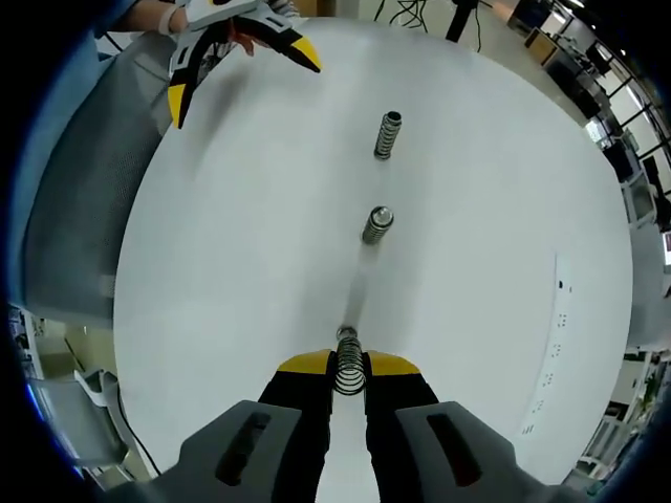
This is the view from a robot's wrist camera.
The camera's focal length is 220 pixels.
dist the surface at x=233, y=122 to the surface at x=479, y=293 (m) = 0.333
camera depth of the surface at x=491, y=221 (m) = 0.199
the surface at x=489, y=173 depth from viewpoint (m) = 0.209
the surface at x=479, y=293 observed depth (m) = 0.187
